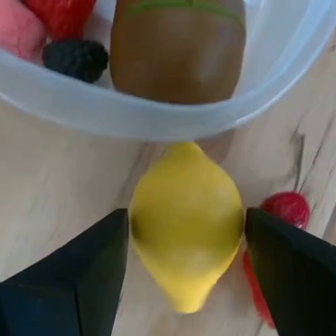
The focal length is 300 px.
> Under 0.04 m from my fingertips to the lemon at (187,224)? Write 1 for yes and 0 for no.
1
